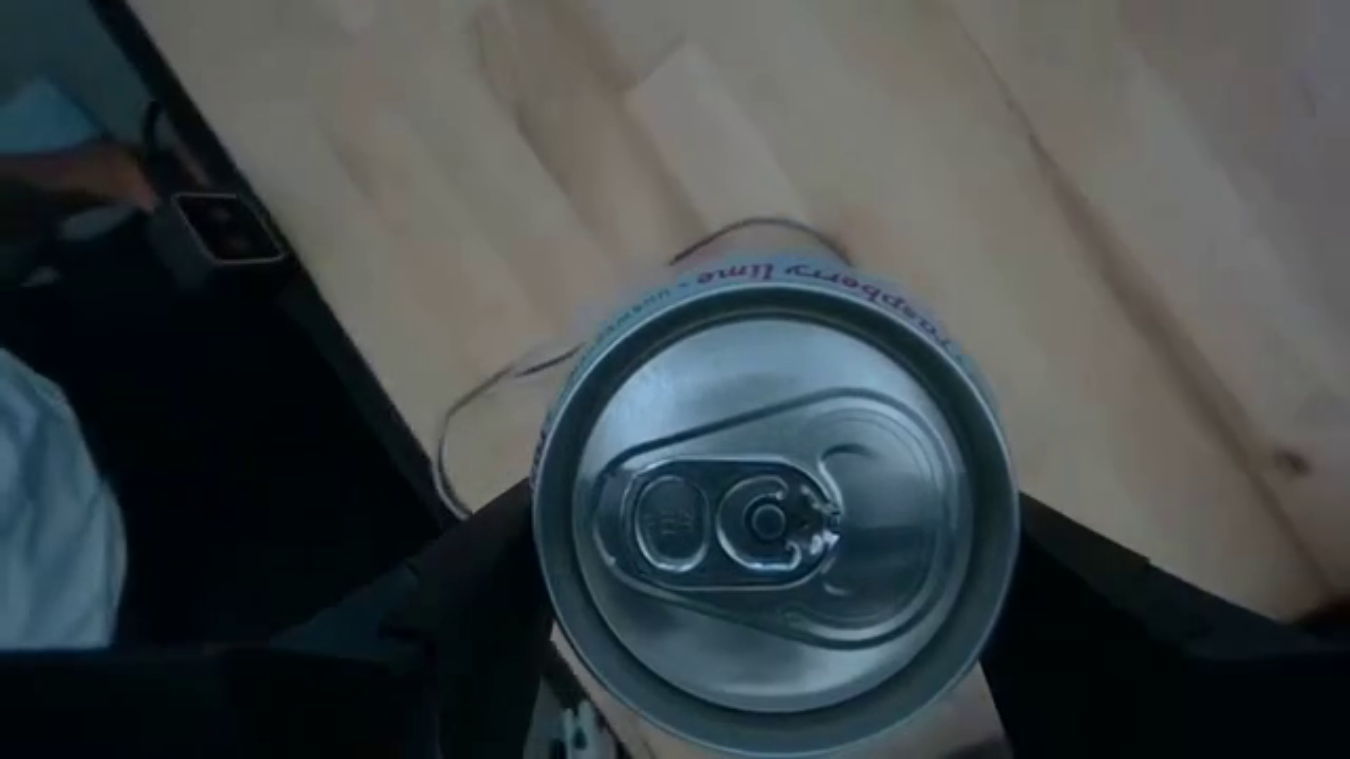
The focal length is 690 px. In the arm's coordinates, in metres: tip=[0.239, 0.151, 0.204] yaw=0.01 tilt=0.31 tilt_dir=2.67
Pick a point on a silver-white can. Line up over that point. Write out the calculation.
Silver-white can: at (770, 517)
Where the gripper would land: (744, 498)
Error right in the image ≈ 0.008 m
Error up in the image ≈ 0.010 m (measured parallel to the ground, though from here the point appears below the landing spot)
Image right, in the arm's axes = (cos(yaw), sin(yaw)) = (cos(0.01), sin(0.01)) = (1.000, 0.010)
Image up, in the arm's axes = (-sin(yaw), cos(yaw)) = (-0.010, 1.000)
Move = error right × image right + error up × image up = 0.008 × (1.000, 0.010) + 0.010 × (-0.010, 1.000) = (0.008, 0.010) m
New position = tip + move = (0.239, 0.151) + (0.008, 0.010) = (0.247, 0.161) m
Length of the move = √(0.008² + 0.010²) = 0.013 m
Already lined up (within 0.02 m)? 0.013 < 0.02, so yes
